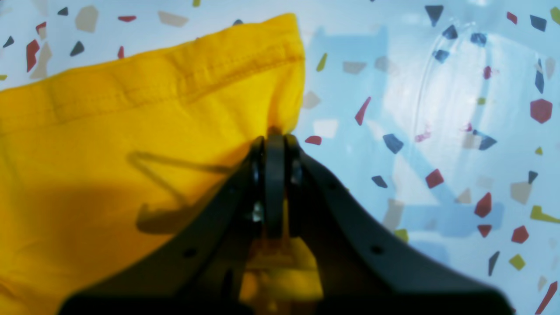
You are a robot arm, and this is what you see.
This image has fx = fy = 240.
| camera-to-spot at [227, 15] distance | 146 mm |
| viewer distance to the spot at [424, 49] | 152 mm |
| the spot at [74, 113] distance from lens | 130 mm |
